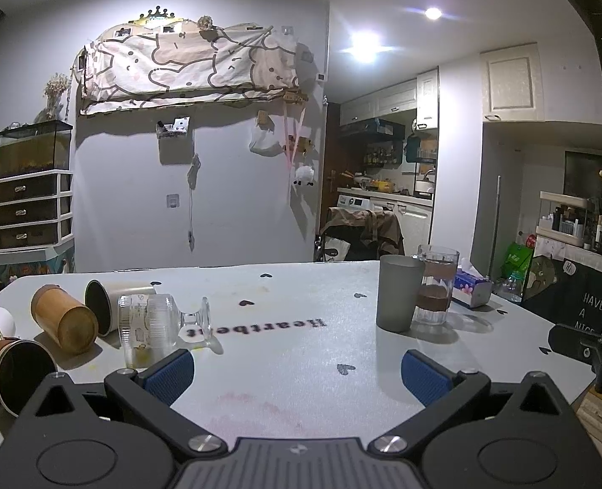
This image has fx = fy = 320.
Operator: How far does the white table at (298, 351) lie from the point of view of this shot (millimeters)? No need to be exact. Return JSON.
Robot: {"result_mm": 409}
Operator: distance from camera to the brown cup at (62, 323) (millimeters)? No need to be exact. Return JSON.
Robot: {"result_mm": 307}
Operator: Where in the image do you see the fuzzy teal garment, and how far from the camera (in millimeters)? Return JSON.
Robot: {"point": null, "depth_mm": null}
